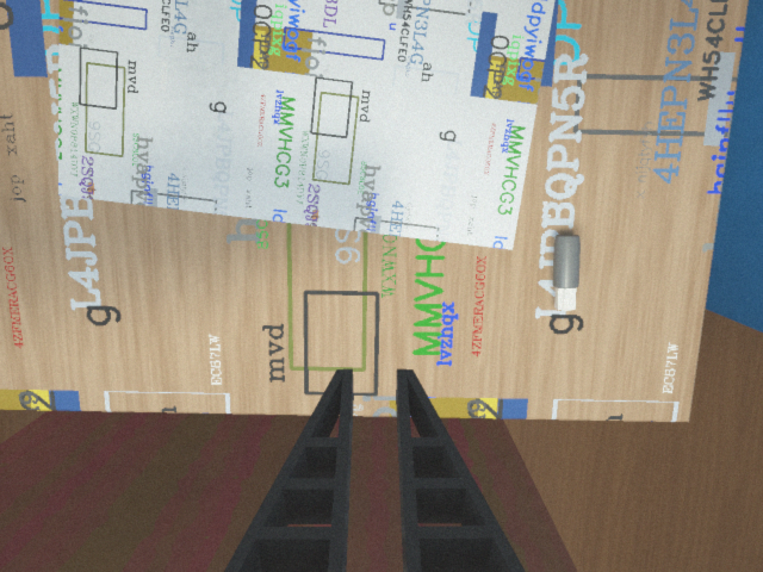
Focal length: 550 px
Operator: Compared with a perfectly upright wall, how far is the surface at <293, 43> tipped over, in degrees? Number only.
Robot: 90
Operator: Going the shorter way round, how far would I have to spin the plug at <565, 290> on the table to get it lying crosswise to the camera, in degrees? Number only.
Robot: 88
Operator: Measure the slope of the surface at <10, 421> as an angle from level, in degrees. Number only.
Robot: 0
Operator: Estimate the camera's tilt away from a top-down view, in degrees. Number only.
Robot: 12
